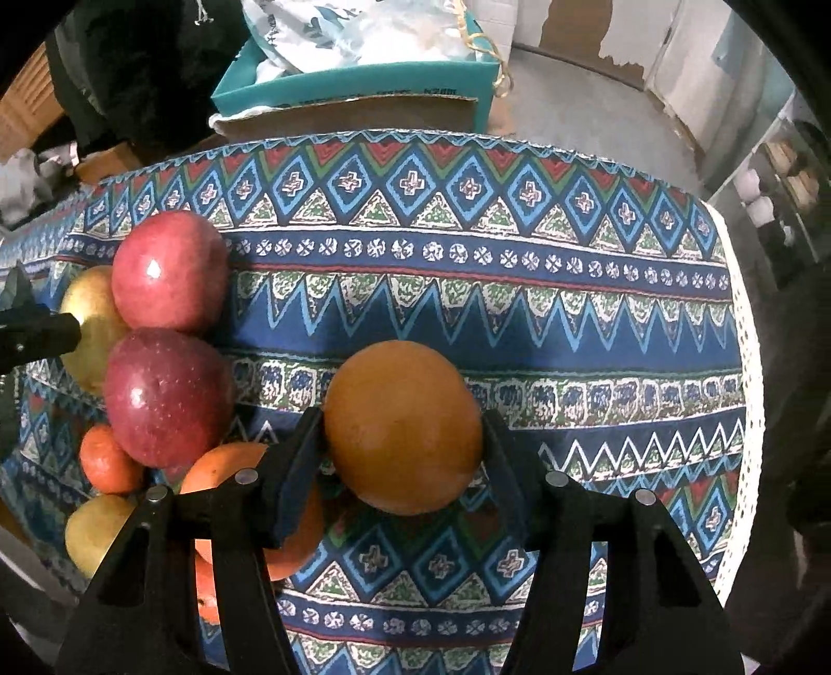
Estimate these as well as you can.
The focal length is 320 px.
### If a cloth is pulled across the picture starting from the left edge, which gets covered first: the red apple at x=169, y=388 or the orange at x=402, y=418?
The red apple.

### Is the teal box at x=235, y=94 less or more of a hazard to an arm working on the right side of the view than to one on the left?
Less.

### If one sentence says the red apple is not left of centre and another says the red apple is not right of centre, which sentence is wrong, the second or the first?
The first.

